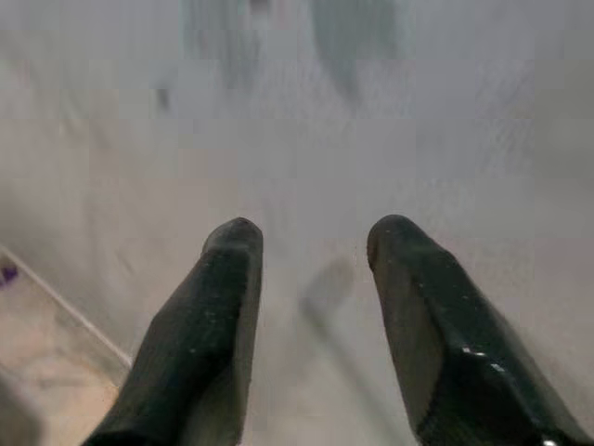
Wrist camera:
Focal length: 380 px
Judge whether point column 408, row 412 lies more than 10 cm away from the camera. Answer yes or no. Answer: no
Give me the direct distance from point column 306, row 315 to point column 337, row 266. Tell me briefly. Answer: Somewhere around 4.1 cm.
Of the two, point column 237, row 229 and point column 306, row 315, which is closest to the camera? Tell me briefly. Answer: Point column 237, row 229, I think.
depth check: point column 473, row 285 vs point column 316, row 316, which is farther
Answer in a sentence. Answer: Point column 316, row 316 is farther.
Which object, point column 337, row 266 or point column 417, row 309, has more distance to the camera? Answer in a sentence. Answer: My answer is point column 337, row 266.
